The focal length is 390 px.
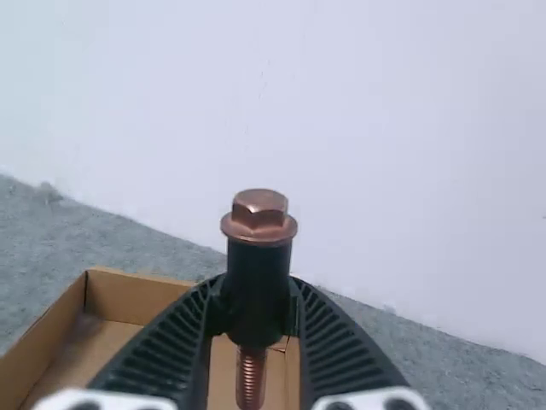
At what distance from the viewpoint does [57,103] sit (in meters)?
0.464

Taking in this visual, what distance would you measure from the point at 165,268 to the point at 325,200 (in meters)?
0.189

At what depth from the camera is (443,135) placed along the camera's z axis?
0.364 metres

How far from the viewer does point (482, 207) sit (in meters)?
0.380

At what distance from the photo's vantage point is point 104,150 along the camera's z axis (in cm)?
47.0

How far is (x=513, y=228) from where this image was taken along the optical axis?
1.246ft

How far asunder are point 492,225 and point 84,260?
0.412 metres

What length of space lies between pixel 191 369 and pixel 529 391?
42.5 centimetres

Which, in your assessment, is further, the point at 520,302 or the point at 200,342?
the point at 520,302

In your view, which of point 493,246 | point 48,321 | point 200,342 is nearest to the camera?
point 200,342

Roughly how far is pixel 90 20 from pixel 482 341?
54.8 cm

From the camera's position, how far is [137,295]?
31.8 centimetres

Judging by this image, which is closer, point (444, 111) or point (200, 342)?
point (200, 342)

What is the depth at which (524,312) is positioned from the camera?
40.3 cm

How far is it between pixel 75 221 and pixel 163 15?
256mm

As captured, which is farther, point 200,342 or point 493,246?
point 493,246

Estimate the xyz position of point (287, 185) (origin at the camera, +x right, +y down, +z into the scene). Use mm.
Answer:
(20, -17, 424)

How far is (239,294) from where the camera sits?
108 millimetres

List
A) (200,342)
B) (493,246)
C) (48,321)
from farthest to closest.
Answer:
(493,246) > (48,321) > (200,342)

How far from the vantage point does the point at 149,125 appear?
441 mm

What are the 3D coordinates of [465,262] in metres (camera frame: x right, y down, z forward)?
(0.204, 0.063, 0.404)

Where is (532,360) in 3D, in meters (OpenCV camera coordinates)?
(0.285, 0.171, 0.416)
